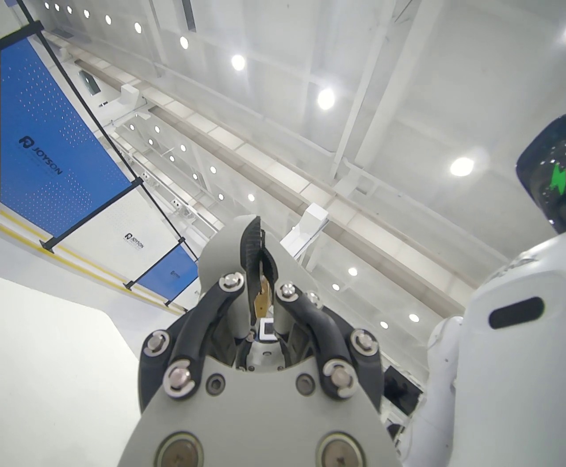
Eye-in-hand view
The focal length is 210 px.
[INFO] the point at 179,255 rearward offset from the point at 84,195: 1.74m.
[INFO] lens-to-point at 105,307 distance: 2.10m.
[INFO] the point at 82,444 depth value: 0.27m.
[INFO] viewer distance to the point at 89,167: 1.88m.
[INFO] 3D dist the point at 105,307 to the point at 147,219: 1.16m.
